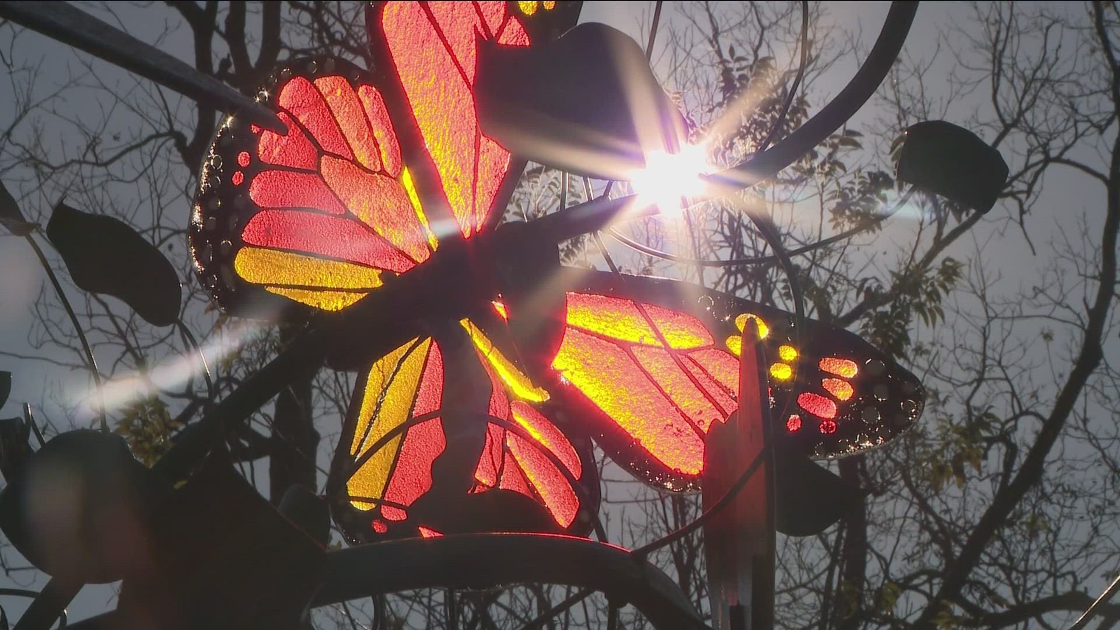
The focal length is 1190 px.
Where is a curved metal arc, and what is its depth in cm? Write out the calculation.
Location: (765, 258)
Edge pixels: (613, 238), (913, 195)
Size in the image = √((913 − 613)² + (238 − 195)²) = 303 px
Real size ≈ 38.9 cm
Distance from the camera = focal length × real size / size in the image = 1190 × 38.9 / 303 = 152.8 cm
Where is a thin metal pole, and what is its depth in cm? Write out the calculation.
Location: (77, 329)
Edge pixels: (30, 234), (107, 431)
Size in the image = √((107 − 30)² + (431 − 234)²) = 212 px
Real size ≈ 21.9 cm
Distance from the camera = focal length × real size / size in the image = 1190 × 21.9 / 212 = 122.9 cm
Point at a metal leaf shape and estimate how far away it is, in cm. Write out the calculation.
Location: (576, 103)
Edge pixels: (475, 81), (683, 123)
Size in the image = √((683 − 475)² + (123 − 81)²) = 212 px
Real size ≈ 18.7 cm
Distance from the camera = focal length × real size / size in the image = 1190 × 18.7 / 212 = 105.0 cm
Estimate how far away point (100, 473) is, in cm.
90.5
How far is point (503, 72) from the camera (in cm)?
106.4
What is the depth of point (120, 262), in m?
1.09
